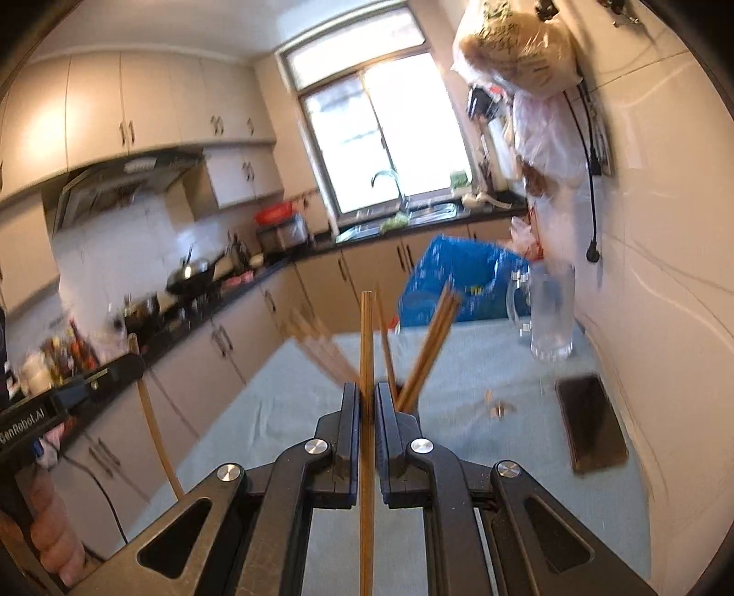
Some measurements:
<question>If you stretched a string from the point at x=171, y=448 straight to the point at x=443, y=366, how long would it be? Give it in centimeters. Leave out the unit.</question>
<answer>109.7</answer>
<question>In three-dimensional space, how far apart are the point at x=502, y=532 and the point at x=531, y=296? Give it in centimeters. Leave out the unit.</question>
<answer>42.4</answer>
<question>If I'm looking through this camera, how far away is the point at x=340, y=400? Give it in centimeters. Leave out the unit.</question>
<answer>47.8</answer>
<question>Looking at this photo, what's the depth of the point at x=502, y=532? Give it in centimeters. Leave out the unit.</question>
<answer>4.7</answer>
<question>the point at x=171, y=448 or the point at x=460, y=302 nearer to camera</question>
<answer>point at x=460, y=302</answer>
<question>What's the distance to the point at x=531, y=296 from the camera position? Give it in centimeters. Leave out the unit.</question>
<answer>38.9</answer>
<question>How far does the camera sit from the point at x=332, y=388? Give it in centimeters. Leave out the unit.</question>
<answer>51.3</answer>
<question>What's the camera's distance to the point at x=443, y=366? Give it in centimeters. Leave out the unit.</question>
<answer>47.4</answer>
